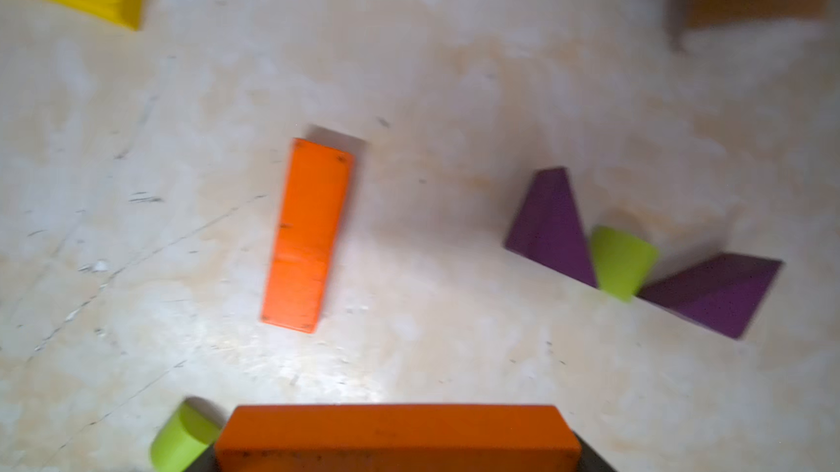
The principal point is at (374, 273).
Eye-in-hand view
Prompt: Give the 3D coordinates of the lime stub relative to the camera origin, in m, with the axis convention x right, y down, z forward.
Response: [0.128, -0.004, 0.174]

